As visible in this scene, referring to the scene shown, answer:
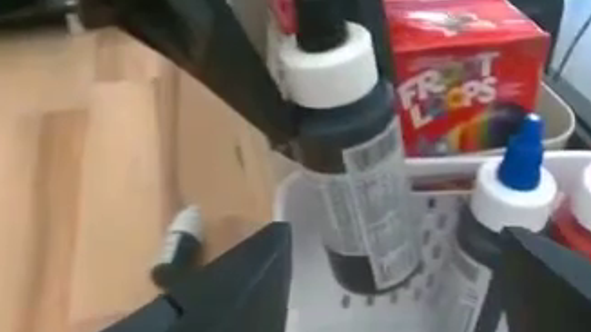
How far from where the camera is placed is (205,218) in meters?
0.324

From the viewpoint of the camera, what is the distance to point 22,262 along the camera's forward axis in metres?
0.303

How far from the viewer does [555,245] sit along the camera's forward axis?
90mm

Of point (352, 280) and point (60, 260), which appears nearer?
point (352, 280)

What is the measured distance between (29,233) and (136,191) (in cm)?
5.7

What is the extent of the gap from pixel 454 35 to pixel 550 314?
16.1 cm

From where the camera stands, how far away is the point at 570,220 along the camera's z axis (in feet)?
0.680

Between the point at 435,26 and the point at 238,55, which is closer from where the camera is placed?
the point at 238,55

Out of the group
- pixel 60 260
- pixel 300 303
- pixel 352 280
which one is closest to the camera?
pixel 352 280

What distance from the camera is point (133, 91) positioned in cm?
42.3

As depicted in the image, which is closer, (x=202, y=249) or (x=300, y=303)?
(x=300, y=303)

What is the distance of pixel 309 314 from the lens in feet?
0.857

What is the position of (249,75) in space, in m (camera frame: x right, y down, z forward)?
(-0.013, -0.027, 0.176)

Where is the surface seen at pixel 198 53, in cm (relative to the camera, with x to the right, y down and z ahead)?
(-2.8, -3.3, 17.7)

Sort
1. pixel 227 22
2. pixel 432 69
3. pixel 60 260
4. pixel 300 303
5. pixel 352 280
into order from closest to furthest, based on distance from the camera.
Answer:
pixel 227 22 < pixel 352 280 < pixel 432 69 < pixel 300 303 < pixel 60 260

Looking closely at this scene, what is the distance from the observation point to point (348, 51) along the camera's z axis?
164mm

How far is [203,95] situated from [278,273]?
1.114 ft

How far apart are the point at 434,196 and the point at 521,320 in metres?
0.143

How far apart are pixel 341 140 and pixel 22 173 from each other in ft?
0.829

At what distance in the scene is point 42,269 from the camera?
0.299 m

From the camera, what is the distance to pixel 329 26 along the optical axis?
0.529ft

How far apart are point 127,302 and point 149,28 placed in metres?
0.143

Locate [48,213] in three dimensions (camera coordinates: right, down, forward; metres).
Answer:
(-0.131, 0.025, 0.330)
